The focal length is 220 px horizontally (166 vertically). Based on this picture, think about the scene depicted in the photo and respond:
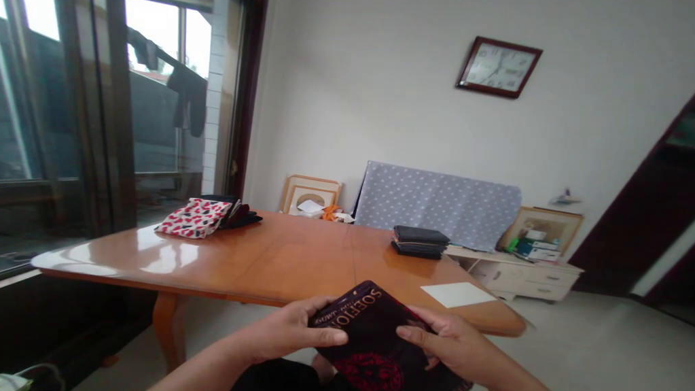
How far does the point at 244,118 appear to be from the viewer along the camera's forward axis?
1582mm

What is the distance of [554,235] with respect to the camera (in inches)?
87.82

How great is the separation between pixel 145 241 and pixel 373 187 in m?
2.367

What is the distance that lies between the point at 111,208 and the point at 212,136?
0.993m

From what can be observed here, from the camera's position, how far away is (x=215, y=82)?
1.526 metres

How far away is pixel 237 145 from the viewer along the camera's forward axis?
1.594 m

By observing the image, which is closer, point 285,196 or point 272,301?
point 272,301

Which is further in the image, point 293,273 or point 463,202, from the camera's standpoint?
point 463,202

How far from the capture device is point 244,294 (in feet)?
1.493

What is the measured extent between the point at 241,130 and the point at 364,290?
1.703m

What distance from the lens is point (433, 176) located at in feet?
5.731

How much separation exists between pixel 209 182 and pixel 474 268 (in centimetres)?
239.9

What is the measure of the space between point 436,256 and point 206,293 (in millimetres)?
814

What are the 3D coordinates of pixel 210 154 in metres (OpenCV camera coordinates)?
(-1.025, -0.394, 1.664)

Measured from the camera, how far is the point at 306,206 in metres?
1.862

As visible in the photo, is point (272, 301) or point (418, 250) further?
point (418, 250)

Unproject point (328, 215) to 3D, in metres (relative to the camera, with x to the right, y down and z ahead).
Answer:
(-0.148, 0.216, 1.726)

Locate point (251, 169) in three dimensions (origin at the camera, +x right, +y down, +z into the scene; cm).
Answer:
(-82.7, -28.7, 190.1)

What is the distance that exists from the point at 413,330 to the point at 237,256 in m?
0.571

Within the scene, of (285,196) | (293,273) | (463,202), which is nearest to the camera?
(293,273)

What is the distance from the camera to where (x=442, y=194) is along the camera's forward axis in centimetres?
179.9

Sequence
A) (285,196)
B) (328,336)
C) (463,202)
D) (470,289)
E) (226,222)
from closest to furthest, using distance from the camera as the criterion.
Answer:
(328,336), (470,289), (226,222), (463,202), (285,196)

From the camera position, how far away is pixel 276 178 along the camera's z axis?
196.2cm
